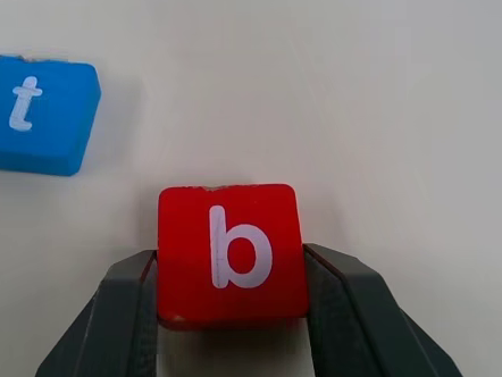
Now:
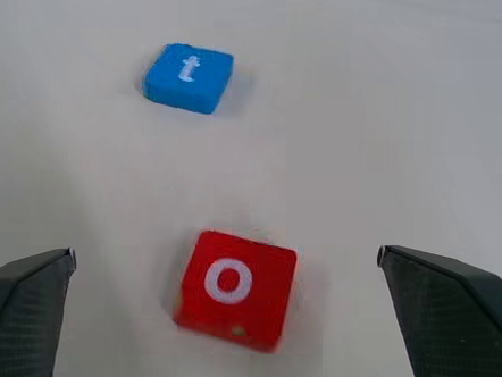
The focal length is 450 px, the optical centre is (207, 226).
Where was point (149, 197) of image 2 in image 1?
hidden
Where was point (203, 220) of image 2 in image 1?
out of view
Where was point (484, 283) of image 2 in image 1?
on the gripper
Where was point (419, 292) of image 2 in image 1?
on the gripper
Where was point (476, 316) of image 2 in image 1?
on the gripper
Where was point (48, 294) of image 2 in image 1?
on the gripper
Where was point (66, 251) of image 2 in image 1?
on the gripper
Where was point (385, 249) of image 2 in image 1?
on the gripper
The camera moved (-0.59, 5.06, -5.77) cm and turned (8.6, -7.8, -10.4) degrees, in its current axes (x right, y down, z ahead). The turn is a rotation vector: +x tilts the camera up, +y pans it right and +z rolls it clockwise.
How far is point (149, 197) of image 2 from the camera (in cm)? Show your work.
Match in image 1: hidden, so can't triangulate
Estimated depth ≈ 15.7 cm
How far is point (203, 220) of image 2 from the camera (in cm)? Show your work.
Match in image 1: out of view, so can't triangulate
Estimated depth ≈ 15.0 cm
